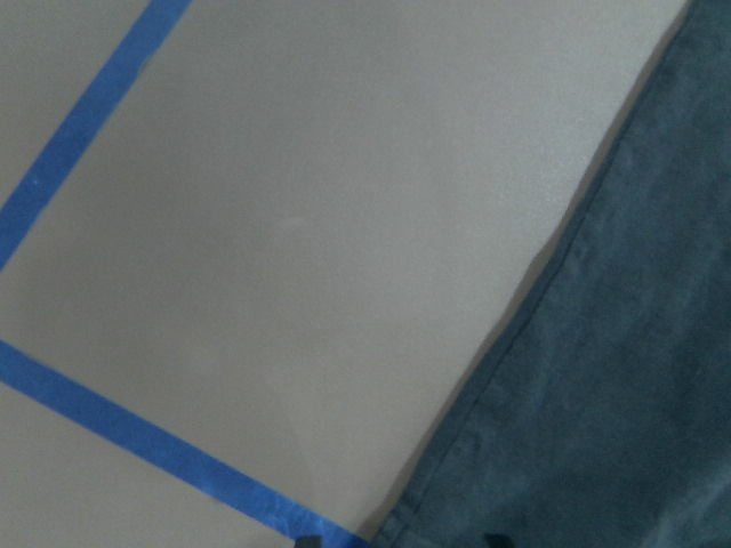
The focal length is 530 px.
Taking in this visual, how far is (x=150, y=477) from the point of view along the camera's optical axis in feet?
0.509

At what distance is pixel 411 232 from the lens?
0.560 feet

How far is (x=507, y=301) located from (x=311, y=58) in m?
0.101

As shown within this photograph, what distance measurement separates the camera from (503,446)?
16.8cm

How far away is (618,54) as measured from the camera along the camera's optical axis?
18.5 centimetres

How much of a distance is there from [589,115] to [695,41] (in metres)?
0.049

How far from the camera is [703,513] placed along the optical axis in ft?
0.571

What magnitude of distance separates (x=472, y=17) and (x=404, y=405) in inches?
5.12

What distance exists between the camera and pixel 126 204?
6.23 inches

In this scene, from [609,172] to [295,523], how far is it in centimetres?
15.2

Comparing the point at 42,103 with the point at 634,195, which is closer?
the point at 42,103

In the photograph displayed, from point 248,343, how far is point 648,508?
139mm

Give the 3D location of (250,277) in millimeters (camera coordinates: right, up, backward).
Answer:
(-35, 0, -162)

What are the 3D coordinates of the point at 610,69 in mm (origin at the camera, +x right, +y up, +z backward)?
(85, 72, -184)

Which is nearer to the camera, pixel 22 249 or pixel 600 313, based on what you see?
pixel 22 249

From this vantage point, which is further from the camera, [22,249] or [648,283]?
[648,283]

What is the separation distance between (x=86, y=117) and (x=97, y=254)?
0.041 m

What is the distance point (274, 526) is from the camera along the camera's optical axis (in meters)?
0.159

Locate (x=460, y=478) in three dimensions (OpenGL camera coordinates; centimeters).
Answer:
(2.9, -6.3, -16.5)

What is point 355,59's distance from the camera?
6.73 inches

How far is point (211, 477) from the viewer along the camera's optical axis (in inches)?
6.21
